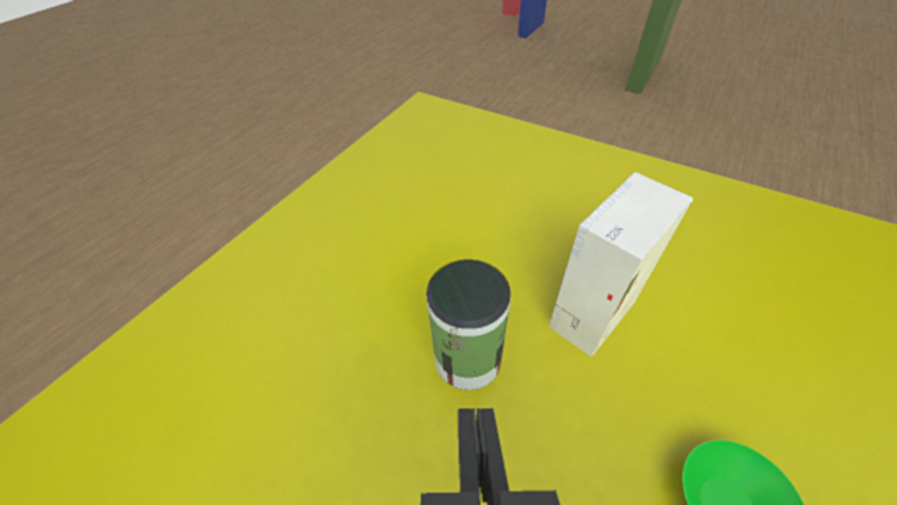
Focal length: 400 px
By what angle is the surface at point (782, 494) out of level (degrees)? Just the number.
52
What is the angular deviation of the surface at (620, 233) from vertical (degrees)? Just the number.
90
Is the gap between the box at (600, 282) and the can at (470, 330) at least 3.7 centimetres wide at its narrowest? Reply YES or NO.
YES.
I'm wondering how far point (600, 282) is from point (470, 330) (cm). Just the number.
11.8
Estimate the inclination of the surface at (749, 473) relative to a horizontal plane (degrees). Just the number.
46
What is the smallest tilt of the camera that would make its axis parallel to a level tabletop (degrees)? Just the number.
49
